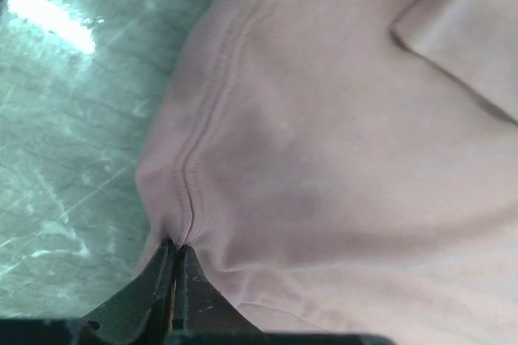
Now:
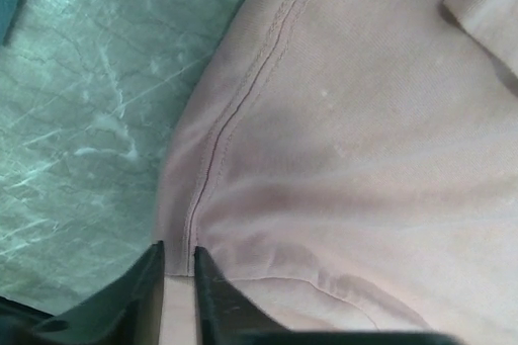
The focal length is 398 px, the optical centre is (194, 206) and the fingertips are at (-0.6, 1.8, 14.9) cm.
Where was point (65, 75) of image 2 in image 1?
[8, 194]
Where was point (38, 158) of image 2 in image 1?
[0, 263]
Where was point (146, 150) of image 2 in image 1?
[96, 247]
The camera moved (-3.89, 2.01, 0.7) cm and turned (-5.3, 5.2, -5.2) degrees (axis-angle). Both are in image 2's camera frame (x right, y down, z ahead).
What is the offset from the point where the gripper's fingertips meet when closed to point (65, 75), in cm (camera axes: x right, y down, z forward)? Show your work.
Match in image 1: (8, 194)
Lens distortion: small
Corrected for the turn = (8, 194) rotated by (5.3, -5.2, 5.2) degrees = (-36, 136)
Parallax in x = -36 − 65 = -101 px
Pixels from centre = -36 − 194 = -230 px
Depth = (focal length × move right − pixels from centre × move ahead) ÷ parallax = (398 × (-3.89) − (-230) × 0.7) ÷ (-101) = (-1548.22 − (-161)) ÷ (-101) = -1387.22 ÷ (-101) = 13.7 cm
Right of the camera = (x − centre x) × depth ÷ focal length = (65 − 194) × 13.7 ÷ 398 = -4.4 cm
Down from the camera = (y − centre y) × depth ÷ focal length = (75 − 206) × 13.7 ÷ 398 = -4.5 cm
Offset = (right, down, depth) − fingertips = (-4.4, -4.5, 13.7) − (-0.6, 1.8, 14.9) = (-3.8, -6.3, -1.2) cm
Would closing now pinch that exact spot? no
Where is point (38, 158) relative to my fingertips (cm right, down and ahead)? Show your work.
Match in image 1: (0, 263)
Lens distortion: small
Corrected for the turn = (0, 263) rotated by (5.3, -5.2, 5.2) degrees = (-48, 208)
Parallax in x = -48 − 38 = -86 px
Pixels from centre = -48 − 194 = -242 px
Depth = (focal length × move right − pixels from centre × move ahead) ÷ parallax = (398 × (-3.89) − (-242) × 0.7) ÷ (-86) = (-1548.22 − (-169.4)) ÷ (-86) = -1378.82 ÷ (-86) = 16.0 cm
Right of the camera = (x − centre x) × depth ÷ focal length = (38 − 194) × 16.0 ÷ 398 = -6.3 cm
Down from the camera = (y − centre y) × depth ÷ focal length = (158 − 206) × 16.0 ÷ 398 = -1.9 cm
Offset = (right, down, depth) − fingertips = (-6.3, -1.9, 16.0) − (-0.6, 1.8, 14.9) = (-5.7, -3.7, 1.1) cm
Would closing now pinch that exact spot? no
